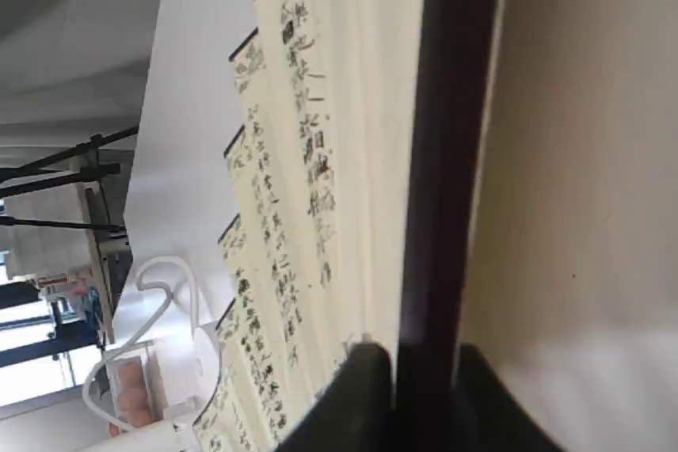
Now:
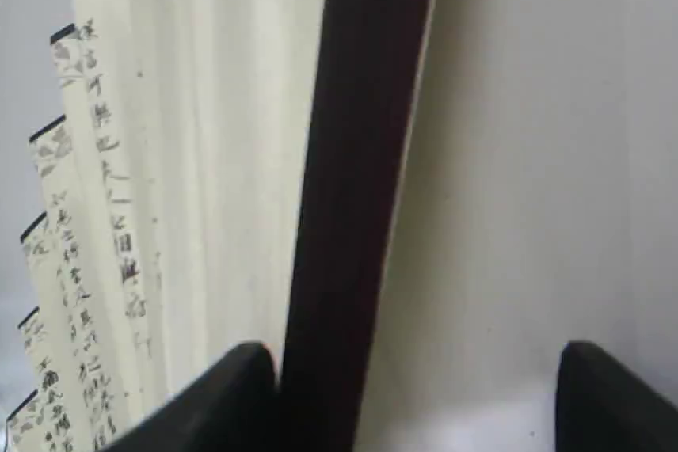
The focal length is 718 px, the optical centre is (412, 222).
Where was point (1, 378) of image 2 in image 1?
[185, 240]
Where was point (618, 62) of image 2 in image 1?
out of view
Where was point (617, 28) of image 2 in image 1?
out of view
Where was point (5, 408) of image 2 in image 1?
[189, 265]
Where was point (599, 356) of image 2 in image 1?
on the gripper
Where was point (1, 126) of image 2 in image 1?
out of view
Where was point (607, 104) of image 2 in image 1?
out of view
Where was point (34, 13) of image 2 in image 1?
out of view
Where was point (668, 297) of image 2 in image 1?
out of view
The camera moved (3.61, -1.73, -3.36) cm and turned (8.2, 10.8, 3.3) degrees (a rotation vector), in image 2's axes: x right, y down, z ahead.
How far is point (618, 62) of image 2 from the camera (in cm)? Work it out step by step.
In image 1: out of view, so can't triangulate
Depth by eye ≈ 10.9 cm
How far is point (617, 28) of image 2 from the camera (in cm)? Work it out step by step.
In image 1: out of view, so can't triangulate
Depth by eye ≈ 10.8 cm
